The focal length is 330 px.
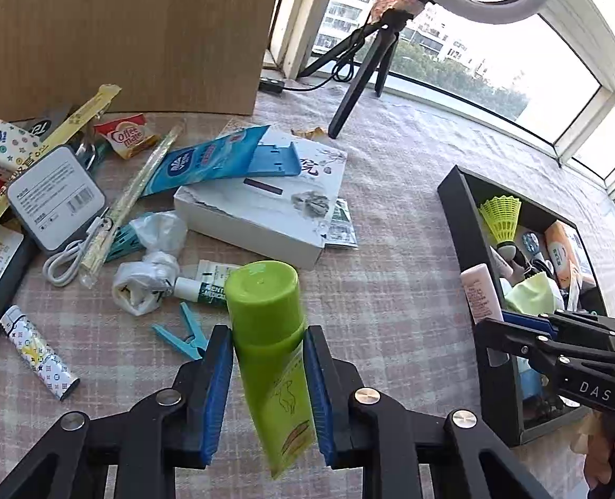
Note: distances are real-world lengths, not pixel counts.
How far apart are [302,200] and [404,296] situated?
0.435ft

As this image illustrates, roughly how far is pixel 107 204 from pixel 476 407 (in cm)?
39.0

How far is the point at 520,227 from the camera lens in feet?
1.443

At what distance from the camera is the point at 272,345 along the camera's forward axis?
11.2 centimetres

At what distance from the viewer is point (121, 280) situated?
0.187 m

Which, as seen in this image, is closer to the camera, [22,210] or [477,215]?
[22,210]

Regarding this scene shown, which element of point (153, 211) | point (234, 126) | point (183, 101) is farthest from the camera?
point (183, 101)

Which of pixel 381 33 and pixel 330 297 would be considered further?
pixel 381 33

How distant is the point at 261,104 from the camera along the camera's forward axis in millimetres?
380

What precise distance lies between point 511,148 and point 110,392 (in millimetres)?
831

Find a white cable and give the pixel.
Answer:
(68, 256)

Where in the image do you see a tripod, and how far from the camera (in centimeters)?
[366, 72], 34.8 centimeters

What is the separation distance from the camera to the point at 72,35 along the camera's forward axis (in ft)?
0.700

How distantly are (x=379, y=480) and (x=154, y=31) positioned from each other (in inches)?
14.70

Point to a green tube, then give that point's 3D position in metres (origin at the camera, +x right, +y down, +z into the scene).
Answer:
(269, 314), at (-0.013, 0.022, 0.107)

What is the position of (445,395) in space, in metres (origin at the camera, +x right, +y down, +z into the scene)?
(0.128, 0.130, 0.254)

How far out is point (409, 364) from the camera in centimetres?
25.9

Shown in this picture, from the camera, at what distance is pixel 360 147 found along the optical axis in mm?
396

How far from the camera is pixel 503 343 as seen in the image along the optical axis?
0.171 m

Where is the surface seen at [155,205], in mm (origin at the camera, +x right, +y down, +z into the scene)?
(-131, -39, 256)

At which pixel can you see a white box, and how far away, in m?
(263, 203), 0.242 m

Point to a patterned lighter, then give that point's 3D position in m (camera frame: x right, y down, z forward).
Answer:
(37, 351), at (-0.181, 0.071, 0.155)
